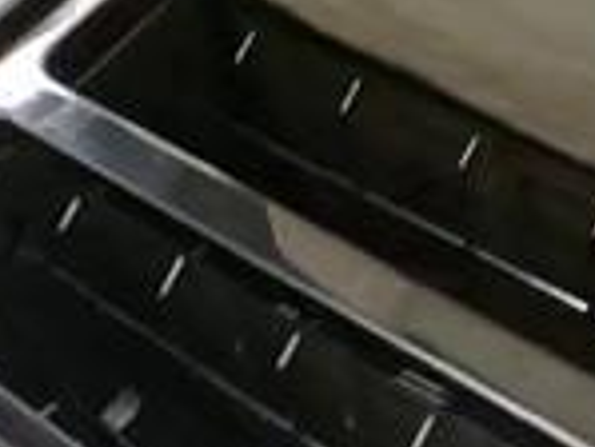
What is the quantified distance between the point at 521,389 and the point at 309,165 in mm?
90

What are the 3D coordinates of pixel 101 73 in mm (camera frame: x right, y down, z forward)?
(-35, -27, 218)

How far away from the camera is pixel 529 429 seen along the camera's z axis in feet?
0.52

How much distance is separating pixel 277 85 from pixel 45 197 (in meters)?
0.05

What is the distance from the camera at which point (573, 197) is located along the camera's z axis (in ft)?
0.65

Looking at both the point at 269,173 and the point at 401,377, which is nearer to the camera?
the point at 401,377

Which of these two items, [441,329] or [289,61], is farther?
[289,61]

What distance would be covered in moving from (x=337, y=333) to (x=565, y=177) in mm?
49

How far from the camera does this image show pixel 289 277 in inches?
6.96

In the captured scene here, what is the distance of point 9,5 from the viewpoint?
21.4 centimetres

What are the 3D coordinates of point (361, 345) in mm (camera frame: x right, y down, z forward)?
(9, 18, 174)

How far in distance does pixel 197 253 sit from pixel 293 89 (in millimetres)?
51

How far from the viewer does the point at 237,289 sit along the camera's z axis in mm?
188

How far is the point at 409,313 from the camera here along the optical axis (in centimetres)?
17.0

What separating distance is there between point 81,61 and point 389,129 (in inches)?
2.21

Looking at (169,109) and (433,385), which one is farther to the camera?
(169,109)

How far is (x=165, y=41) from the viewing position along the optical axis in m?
0.23

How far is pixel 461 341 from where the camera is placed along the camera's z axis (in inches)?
6.53

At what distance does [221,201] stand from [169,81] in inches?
2.02

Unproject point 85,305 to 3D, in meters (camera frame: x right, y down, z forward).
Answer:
(-0.040, 0.015, 0.226)

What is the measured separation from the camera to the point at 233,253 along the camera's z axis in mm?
182
